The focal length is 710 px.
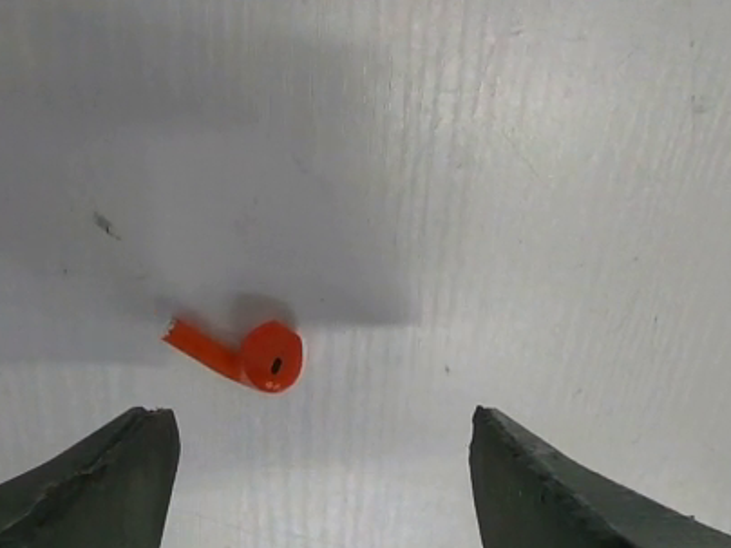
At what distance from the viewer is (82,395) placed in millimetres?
162

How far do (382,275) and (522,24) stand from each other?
0.060 meters

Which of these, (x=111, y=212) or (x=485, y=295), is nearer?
(x=111, y=212)

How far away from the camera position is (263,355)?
6.26 inches

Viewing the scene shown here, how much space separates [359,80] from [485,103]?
0.028 meters

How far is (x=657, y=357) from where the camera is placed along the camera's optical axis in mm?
191

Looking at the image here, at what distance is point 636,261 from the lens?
7.04 inches

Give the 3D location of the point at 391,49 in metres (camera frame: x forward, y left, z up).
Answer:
(0.149, -0.005, 0.045)

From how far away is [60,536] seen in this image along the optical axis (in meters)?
0.081

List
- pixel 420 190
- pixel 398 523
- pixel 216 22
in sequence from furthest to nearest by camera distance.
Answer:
pixel 398 523 → pixel 420 190 → pixel 216 22

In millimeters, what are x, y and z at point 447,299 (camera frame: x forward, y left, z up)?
(172, -19, -6)

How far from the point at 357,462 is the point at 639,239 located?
0.090 meters

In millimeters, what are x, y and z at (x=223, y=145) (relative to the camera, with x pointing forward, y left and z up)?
(148, 30, 26)

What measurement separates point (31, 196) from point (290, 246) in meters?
0.055

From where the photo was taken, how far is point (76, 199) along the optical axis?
14.6 cm

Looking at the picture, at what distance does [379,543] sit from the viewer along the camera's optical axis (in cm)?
19.7

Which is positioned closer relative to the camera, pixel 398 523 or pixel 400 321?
pixel 400 321

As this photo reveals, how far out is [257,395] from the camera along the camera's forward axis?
0.171 meters

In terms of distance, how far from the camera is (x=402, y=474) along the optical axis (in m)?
0.190

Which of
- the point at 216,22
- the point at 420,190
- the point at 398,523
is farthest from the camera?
the point at 398,523

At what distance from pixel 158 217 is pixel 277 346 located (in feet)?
0.127

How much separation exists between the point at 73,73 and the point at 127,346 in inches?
2.37
